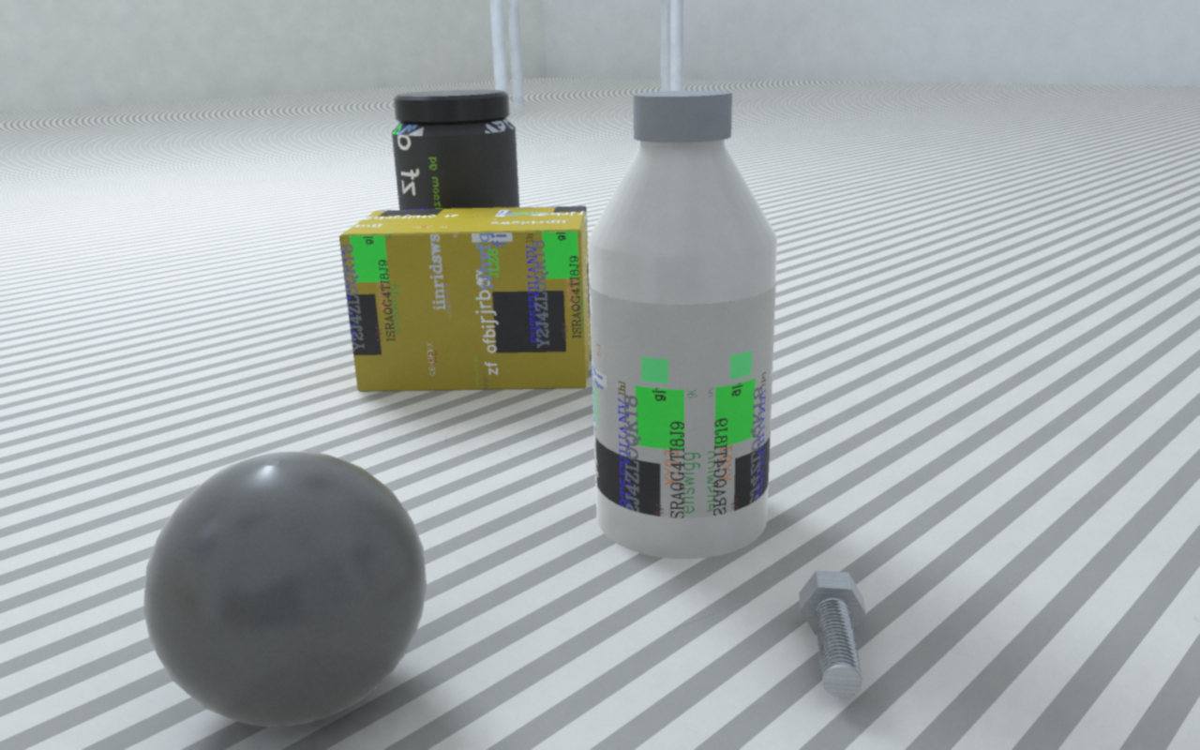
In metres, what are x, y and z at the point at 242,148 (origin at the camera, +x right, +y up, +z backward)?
(-0.603, 0.382, -1.590)

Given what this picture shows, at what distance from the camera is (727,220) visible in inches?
10.93

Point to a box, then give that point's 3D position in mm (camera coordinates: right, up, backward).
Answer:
(469, 298), at (-62, 36, -444)

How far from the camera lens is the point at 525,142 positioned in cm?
156.8

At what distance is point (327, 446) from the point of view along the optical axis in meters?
0.401

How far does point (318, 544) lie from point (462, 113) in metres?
0.342

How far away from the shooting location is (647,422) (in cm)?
29.4

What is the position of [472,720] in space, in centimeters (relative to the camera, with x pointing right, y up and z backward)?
(-3.2, -8.7, -23.7)

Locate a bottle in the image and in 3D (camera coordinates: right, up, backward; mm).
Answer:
[682, 338], at (25, 11, -282)

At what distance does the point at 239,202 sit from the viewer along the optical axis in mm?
1041

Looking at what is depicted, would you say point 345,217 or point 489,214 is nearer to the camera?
point 489,214

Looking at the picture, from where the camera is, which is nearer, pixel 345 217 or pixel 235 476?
pixel 235 476

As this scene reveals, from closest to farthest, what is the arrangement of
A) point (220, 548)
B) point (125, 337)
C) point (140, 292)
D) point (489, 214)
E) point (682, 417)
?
point (220, 548) → point (682, 417) → point (489, 214) → point (125, 337) → point (140, 292)

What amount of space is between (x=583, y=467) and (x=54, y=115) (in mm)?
2727

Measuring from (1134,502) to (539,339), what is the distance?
0.255 m

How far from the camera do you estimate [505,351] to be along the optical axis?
45.3cm

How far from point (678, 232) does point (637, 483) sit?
3.22 inches

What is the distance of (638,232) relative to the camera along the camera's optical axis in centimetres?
27.9

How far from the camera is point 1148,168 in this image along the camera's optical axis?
3.603 ft
